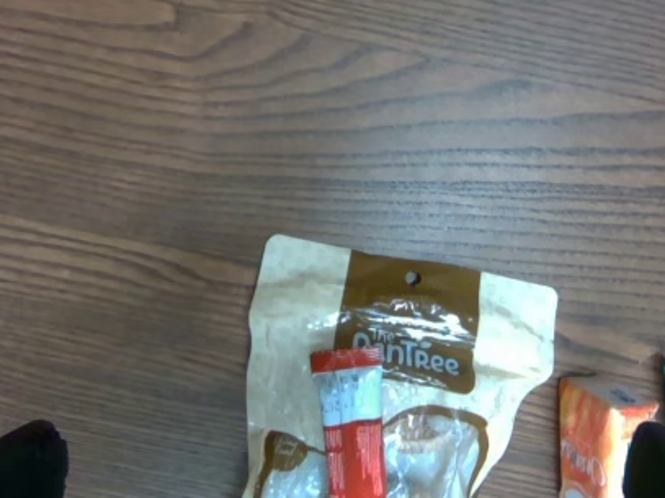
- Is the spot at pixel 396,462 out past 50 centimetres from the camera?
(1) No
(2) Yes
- (1) No
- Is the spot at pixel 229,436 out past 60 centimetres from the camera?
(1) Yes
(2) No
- (2) No
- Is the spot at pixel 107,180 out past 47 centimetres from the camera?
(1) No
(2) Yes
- (1) No
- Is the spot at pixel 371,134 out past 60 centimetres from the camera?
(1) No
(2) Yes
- (1) No
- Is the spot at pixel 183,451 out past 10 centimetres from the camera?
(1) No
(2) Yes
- (2) Yes
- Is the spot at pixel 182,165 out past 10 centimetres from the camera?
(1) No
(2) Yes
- (2) Yes
